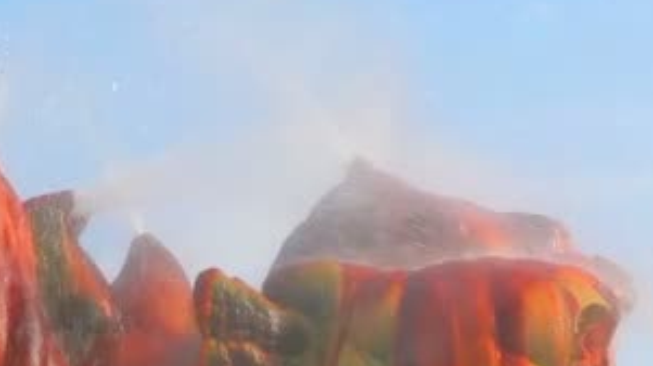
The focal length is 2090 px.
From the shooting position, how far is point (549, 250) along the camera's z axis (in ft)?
110

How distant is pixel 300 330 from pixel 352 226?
3.24 meters

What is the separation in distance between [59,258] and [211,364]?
311cm

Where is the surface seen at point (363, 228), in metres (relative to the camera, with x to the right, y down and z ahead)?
(0.58, 0.72, 33.12)

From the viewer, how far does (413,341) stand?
29673 mm

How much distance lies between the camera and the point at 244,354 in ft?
98.8

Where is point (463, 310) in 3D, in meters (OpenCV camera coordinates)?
(1.92, 1.80, 29.53)

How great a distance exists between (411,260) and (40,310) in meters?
5.95

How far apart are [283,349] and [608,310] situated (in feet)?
15.5

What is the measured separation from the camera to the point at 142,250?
32409 millimetres

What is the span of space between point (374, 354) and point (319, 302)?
1197mm

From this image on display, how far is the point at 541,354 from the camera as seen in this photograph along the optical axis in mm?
29545

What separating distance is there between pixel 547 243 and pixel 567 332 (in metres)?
4.11

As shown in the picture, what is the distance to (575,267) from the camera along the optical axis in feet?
102

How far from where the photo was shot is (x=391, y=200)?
33530 mm

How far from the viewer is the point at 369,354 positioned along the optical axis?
29978 mm

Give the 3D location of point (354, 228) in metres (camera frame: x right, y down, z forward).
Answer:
(0.44, 0.72, 33.15)

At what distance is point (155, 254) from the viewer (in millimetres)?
32203
